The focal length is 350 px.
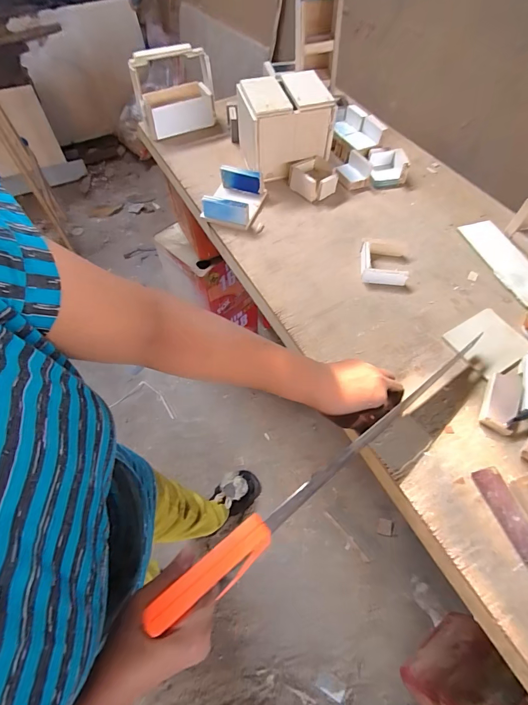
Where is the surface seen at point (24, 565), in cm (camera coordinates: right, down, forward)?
(-14.9, 13.2, 21.7)

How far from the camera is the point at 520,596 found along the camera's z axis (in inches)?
14.54

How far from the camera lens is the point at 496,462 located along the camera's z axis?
0.440 m

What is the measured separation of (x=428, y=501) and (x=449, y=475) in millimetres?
45

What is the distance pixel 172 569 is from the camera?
312 mm

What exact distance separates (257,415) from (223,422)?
128 millimetres

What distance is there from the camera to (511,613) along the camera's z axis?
0.362 metres

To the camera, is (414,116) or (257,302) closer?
(257,302)

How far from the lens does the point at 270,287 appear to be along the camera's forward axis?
1.947 ft

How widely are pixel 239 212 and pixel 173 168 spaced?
24.4 centimetres

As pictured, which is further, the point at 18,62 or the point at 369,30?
the point at 18,62

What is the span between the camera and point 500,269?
59.8 cm

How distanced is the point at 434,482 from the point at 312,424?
0.835 metres

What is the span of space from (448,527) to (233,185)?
0.670 meters

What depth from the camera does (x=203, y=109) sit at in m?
0.792

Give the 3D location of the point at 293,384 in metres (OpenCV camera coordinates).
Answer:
(0.034, 0.036, 0.394)

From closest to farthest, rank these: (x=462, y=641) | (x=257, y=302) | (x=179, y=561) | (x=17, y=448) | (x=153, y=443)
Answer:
(x=17, y=448), (x=179, y=561), (x=257, y=302), (x=462, y=641), (x=153, y=443)

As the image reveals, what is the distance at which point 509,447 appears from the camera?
17.67 inches

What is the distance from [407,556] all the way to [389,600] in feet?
0.425

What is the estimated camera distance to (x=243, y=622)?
3.256 ft

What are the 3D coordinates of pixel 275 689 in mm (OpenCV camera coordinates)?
(31, 891, 924)

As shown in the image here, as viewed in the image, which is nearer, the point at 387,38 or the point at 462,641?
the point at 462,641

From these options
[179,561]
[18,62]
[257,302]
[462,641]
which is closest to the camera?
[179,561]
